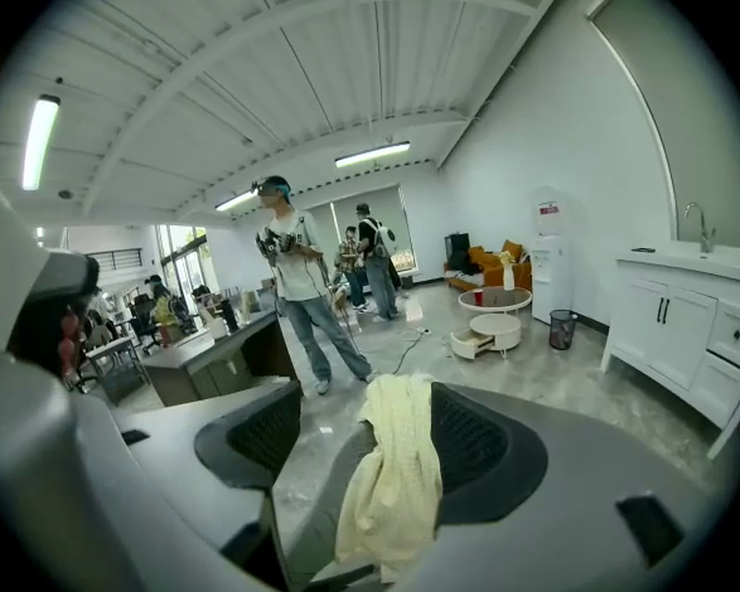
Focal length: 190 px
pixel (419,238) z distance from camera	4.1 meters
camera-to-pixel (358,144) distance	2.7 meters
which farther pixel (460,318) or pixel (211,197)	pixel (211,197)
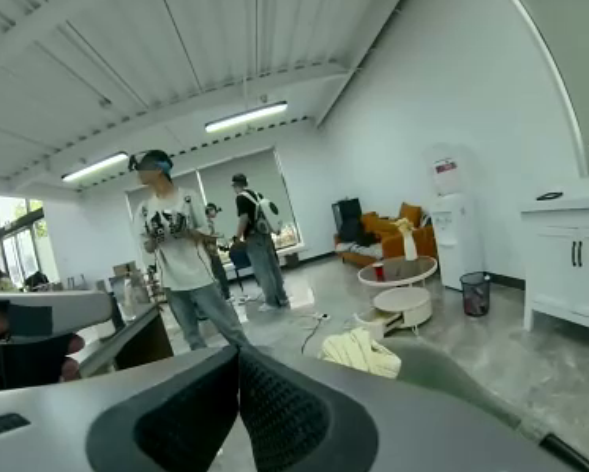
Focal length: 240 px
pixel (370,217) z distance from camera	3.6 meters
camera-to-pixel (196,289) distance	1.3 meters
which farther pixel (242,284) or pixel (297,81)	pixel (242,284)
